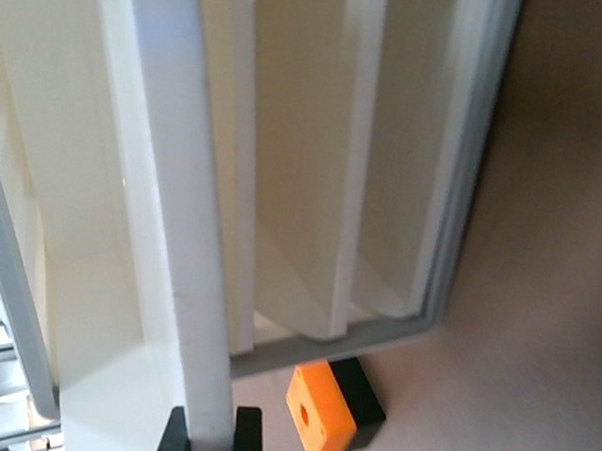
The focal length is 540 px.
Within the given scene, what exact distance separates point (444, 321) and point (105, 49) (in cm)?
29.7

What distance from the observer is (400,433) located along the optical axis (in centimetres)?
48.3

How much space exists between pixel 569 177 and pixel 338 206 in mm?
123

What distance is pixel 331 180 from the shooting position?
0.33m

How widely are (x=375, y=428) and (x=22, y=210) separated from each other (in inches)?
14.80

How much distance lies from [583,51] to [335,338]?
8.68 inches

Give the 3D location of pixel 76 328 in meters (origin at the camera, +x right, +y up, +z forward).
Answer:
(-0.158, -0.073, 0.362)

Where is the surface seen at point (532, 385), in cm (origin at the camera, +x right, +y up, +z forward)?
(13.9, -9.7, 33.2)

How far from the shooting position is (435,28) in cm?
31.8

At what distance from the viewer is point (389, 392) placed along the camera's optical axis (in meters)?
0.49

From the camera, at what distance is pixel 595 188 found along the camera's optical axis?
0.913 ft

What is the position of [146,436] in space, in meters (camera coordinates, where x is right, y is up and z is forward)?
(-0.085, -0.116, 0.281)

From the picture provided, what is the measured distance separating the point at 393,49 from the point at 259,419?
0.23 meters

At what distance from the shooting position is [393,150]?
1.175ft

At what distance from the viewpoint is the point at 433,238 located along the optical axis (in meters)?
0.37

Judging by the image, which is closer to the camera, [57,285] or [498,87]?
[498,87]

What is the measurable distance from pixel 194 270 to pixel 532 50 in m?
0.26

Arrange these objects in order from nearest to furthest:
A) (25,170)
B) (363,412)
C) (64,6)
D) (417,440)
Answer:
(64,6) < (25,170) < (417,440) < (363,412)

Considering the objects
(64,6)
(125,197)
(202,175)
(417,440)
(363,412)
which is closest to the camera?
(202,175)

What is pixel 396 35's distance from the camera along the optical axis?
12.17 inches

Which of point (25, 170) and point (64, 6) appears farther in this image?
point (25, 170)

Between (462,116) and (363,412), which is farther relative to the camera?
(363,412)

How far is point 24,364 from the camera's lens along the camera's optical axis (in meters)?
0.30
